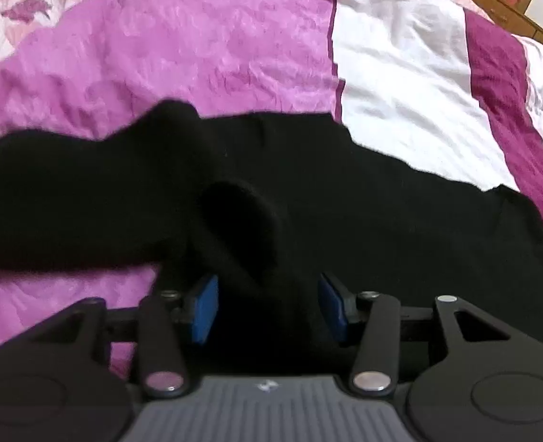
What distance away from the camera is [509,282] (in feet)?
0.885

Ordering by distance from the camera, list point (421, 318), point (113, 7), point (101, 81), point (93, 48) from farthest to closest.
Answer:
point (113, 7) > point (93, 48) > point (101, 81) > point (421, 318)

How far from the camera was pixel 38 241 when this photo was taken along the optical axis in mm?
159

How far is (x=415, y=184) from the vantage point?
1.097ft

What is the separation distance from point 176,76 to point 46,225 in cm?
21.5

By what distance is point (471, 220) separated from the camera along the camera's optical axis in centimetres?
32.3

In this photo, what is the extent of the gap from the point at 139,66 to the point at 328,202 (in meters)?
0.230

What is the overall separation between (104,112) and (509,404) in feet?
1.011

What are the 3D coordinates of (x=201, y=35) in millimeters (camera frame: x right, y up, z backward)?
(-92, 242, -414)

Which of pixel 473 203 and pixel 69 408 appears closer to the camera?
pixel 69 408

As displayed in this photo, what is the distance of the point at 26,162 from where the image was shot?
19.7cm

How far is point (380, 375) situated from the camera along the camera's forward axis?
6.4cm

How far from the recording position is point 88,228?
0.591ft

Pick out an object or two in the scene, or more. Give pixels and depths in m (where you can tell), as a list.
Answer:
- black cloth (240, 213)
- black knit garment (383, 213): 0.281 m
- quilt (215, 23): 0.456 m

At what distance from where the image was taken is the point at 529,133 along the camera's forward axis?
54.6 centimetres

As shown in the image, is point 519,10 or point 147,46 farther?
point 519,10

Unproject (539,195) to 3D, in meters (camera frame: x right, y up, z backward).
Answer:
(0.404, 0.029, -0.420)

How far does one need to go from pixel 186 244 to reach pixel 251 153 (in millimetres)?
121
